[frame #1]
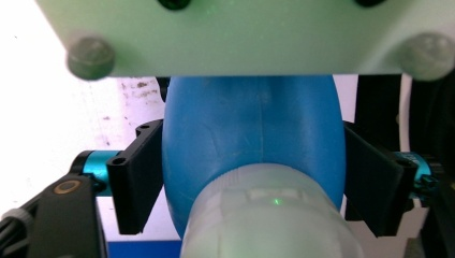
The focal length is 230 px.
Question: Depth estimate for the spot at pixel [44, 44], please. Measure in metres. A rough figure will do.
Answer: About 0.25 metres

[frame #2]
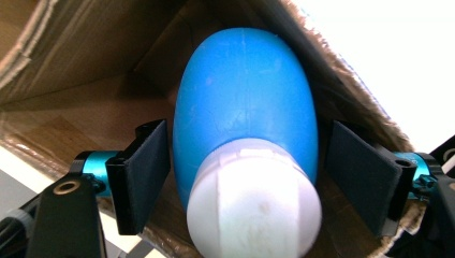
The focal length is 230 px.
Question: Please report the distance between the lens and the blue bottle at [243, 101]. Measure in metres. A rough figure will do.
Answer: About 0.07 metres

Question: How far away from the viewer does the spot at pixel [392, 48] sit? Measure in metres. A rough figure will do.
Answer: About 0.23 metres

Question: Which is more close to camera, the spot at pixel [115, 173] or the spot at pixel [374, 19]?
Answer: The spot at pixel [115, 173]

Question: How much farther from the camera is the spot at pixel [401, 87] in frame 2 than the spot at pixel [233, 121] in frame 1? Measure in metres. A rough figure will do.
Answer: 0.18 metres

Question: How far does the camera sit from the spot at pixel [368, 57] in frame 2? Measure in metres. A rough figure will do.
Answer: About 0.23 metres

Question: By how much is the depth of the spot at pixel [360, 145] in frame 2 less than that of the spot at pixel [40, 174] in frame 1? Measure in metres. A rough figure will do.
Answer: 0.22 metres

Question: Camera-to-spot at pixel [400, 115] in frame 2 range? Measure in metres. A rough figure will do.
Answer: About 0.25 metres

